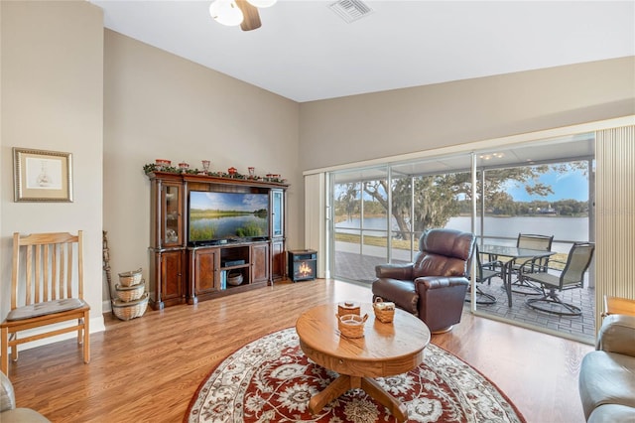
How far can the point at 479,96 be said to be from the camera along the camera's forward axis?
11.1 ft

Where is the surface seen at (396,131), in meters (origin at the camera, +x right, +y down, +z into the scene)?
(1.26, -1.28, 4.24)

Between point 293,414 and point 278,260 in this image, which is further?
point 278,260

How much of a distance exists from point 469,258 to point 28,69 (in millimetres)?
4917

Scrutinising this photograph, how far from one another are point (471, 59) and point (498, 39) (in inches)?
15.1

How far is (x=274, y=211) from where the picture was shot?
191 inches

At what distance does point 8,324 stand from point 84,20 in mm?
2994

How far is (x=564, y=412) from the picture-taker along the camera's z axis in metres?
1.72

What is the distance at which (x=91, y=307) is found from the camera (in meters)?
2.88

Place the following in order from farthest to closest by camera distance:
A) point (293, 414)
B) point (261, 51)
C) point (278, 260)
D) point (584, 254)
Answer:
1. point (278, 260)
2. point (261, 51)
3. point (584, 254)
4. point (293, 414)

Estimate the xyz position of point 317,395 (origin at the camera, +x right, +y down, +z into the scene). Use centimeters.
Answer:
(0, 120, 172)

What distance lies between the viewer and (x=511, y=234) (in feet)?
13.4

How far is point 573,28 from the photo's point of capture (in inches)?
92.7

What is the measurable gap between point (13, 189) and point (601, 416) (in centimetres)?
435

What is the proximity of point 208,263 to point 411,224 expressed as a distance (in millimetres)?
3301

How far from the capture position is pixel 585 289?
3.49 metres

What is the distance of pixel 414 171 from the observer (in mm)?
4516

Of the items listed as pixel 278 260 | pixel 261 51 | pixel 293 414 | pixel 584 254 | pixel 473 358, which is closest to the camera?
pixel 293 414

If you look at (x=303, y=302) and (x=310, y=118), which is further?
(x=310, y=118)

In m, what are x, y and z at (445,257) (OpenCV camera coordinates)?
(1.58, 0.57, 3.25)

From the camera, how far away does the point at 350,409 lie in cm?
172

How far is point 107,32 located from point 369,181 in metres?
4.37
